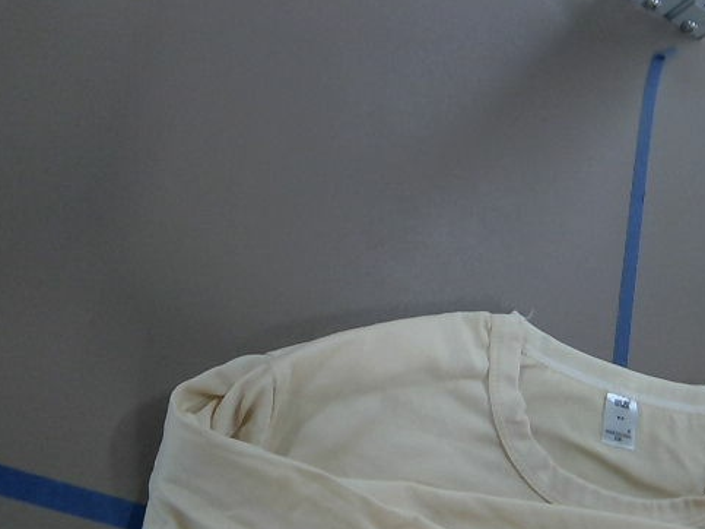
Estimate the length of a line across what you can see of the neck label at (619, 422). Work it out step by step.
True size ≈ 2.6 cm
Edges: (618, 445), (621, 396)
Size in pixels = √((621 - 618)² + (445 - 396)²) = 49 px
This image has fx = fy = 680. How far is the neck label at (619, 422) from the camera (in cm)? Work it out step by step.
Depth = focal length × true size / size in pixels = 680 × 2.6 / 49 = 36.1 cm
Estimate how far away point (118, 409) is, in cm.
27.2
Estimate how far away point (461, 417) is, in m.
0.325
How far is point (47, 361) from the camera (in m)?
0.266
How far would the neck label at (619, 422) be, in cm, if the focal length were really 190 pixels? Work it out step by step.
Depth = focal length × true size / size in pixels = 190 × 2.6 / 49 = 10.1 cm
